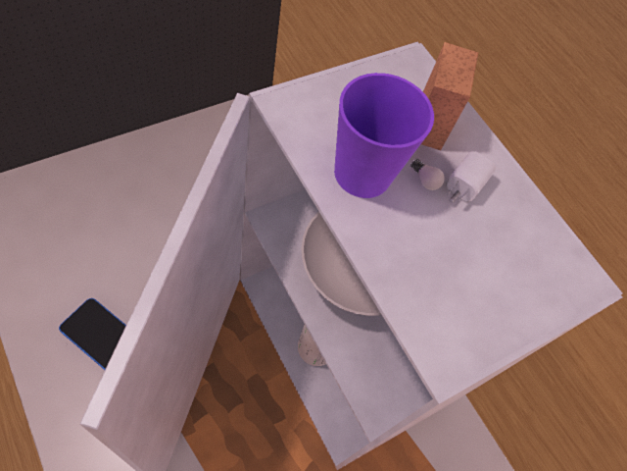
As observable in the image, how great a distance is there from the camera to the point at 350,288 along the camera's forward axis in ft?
2.51

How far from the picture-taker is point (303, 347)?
36.07 inches

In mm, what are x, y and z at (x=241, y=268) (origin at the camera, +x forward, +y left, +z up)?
(969, 125, -56)

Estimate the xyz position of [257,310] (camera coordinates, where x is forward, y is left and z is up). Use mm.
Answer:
(989, 100, -132)

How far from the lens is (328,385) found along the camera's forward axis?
944 mm

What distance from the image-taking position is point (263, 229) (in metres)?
0.80

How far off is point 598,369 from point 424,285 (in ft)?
4.82

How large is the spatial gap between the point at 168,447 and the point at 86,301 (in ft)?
0.99

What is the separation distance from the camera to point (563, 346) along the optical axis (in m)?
1.74

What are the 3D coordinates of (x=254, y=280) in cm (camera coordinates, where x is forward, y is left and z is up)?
(101.6, 10.8, -8.0)

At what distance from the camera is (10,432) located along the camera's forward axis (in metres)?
1.41

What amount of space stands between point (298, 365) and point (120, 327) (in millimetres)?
305

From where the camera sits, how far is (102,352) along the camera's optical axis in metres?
0.92

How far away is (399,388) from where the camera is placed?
714 millimetres

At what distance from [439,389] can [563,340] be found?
1454 mm

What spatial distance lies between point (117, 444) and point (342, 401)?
1.634ft

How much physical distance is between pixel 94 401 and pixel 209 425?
493 millimetres

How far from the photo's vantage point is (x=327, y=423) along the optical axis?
0.91m
